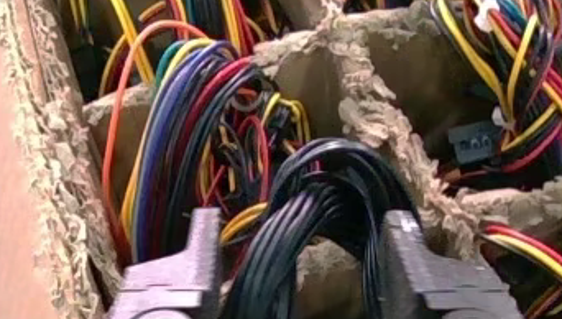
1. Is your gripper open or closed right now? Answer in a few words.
Open, with jaws apart
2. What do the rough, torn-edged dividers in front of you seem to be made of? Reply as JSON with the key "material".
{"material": "cardboard"}
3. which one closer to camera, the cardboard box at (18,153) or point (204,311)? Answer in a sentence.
Looking at the cardboard box at (18,153) and point (204,311), what sits nearer the lens is point (204,311).
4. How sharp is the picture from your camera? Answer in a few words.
Slightly soft and grainy
